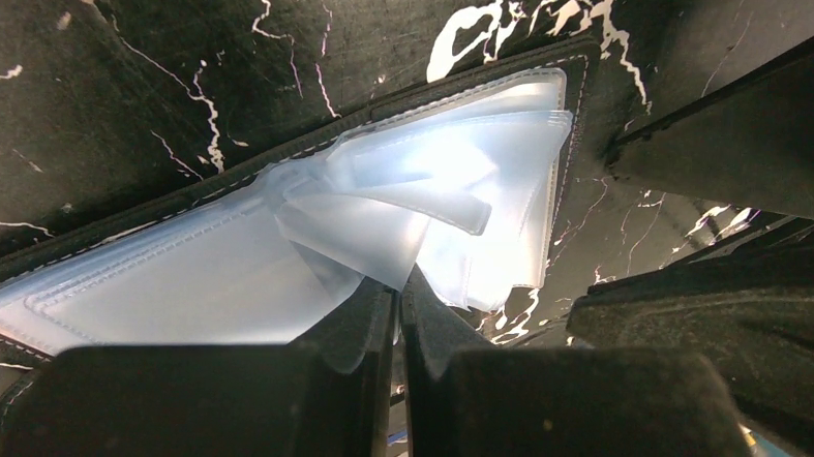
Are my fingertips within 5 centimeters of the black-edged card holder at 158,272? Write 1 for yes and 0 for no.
0
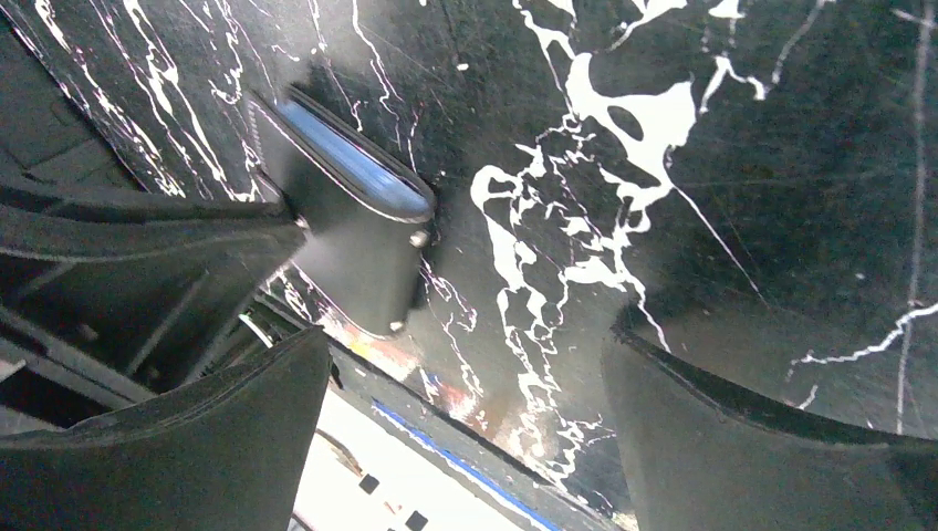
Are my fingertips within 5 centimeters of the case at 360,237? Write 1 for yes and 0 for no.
0
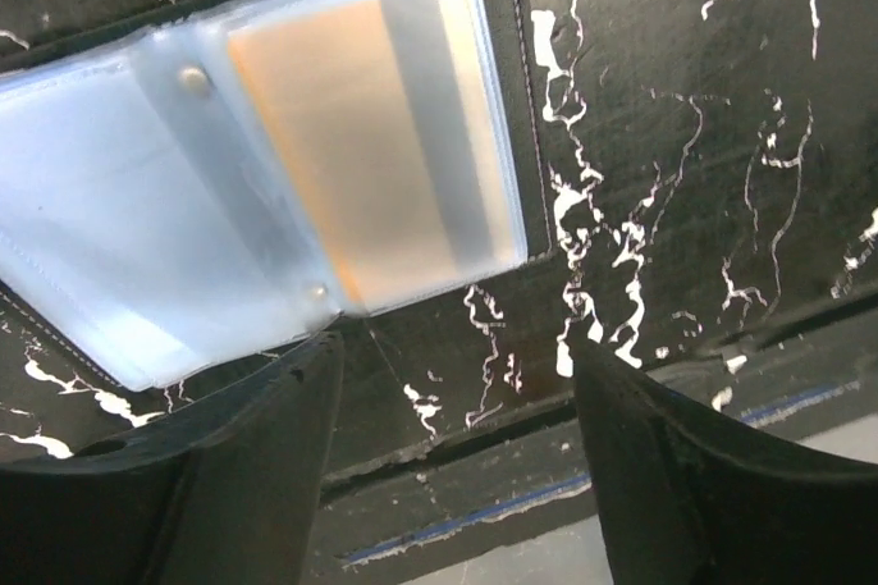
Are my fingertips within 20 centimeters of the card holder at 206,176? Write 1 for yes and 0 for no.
1
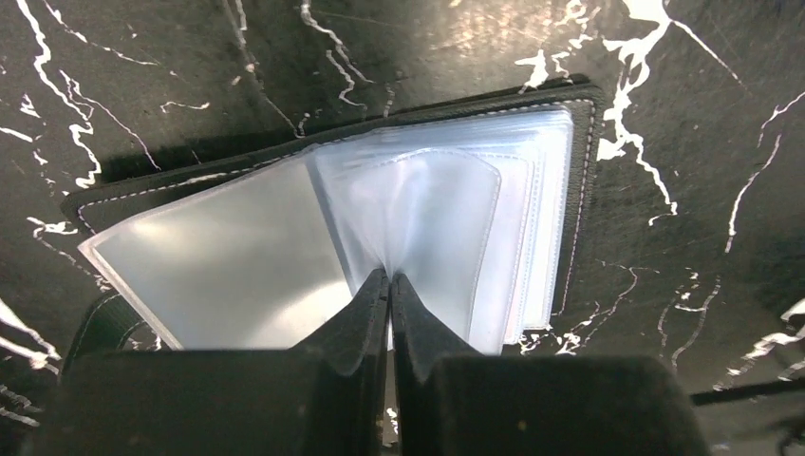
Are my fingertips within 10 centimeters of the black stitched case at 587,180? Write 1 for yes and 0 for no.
1
